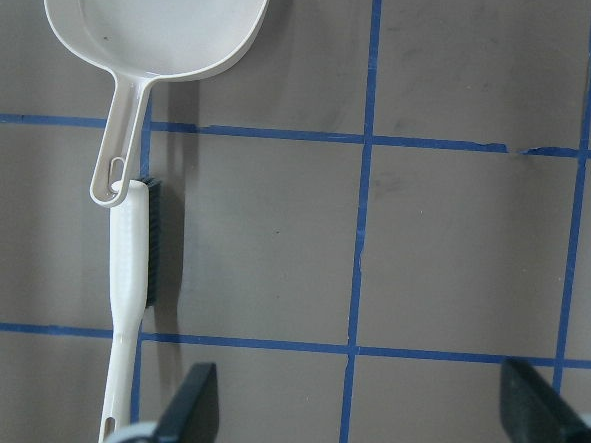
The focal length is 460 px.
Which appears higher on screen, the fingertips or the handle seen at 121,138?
The handle seen at 121,138.

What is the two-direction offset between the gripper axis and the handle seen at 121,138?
20.2 cm left, then 9.3 cm up.

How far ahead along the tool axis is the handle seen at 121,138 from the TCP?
28.5 cm.

